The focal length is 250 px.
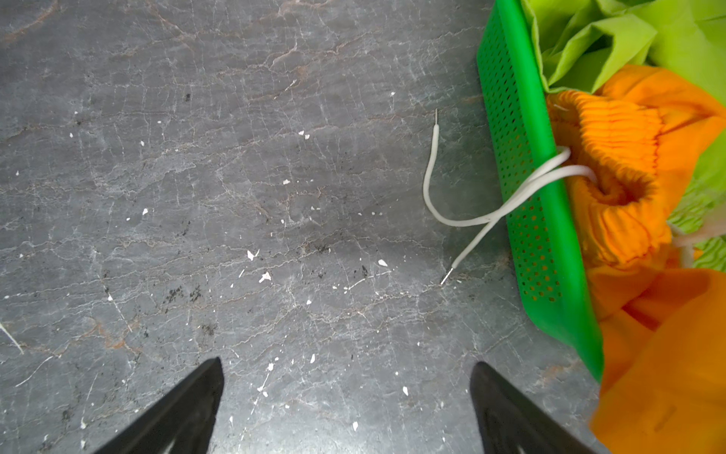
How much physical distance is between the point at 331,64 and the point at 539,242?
26.5 centimetres

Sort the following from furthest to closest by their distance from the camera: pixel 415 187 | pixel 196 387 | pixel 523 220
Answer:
1. pixel 415 187
2. pixel 523 220
3. pixel 196 387

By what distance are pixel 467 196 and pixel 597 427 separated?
187mm

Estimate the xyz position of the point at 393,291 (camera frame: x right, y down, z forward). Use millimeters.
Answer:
(43, 57, 240)

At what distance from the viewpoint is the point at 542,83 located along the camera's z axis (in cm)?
17.4

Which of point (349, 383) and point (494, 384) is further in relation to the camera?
point (349, 383)

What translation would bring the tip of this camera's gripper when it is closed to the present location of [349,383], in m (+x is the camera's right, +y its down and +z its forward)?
(0.002, 0.077, 0.128)

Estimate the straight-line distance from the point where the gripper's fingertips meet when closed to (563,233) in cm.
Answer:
15.2

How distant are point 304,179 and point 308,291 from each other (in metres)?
0.10

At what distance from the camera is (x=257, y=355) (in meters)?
0.22

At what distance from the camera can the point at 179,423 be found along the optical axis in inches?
2.77

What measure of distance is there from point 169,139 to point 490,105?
0.33 m

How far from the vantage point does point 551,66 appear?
0.571 feet

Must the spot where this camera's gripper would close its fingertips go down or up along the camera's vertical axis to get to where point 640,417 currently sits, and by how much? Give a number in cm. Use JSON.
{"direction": "down", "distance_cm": 2.3}

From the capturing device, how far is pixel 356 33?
0.30 metres

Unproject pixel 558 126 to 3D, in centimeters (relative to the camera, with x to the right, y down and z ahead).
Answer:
(13.9, -6.2, 16.8)

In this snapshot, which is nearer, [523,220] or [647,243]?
[647,243]

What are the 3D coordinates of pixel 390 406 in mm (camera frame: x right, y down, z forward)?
(37, 146, 220)

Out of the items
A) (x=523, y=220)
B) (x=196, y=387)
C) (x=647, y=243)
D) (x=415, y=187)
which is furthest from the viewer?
(x=415, y=187)

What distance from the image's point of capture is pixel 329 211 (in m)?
0.25

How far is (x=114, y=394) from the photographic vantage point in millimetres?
214

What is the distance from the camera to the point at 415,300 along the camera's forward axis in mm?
239

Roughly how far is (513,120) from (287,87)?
225mm

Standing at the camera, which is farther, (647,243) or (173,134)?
(173,134)

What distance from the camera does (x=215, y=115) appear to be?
0.888 ft

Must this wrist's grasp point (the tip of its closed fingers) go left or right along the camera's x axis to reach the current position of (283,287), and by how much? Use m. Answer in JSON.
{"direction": "left", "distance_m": 0.059}

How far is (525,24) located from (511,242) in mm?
165
